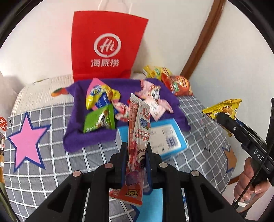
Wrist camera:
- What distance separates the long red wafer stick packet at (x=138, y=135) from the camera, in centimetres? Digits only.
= 10.4
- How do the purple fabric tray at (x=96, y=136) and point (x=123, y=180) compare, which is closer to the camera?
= point (x=123, y=180)
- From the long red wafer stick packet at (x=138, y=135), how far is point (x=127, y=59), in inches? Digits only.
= 12.6
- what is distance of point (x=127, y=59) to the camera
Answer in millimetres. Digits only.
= 331
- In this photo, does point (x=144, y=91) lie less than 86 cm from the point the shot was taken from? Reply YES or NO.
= YES.
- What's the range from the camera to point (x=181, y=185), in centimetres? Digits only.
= 6.1
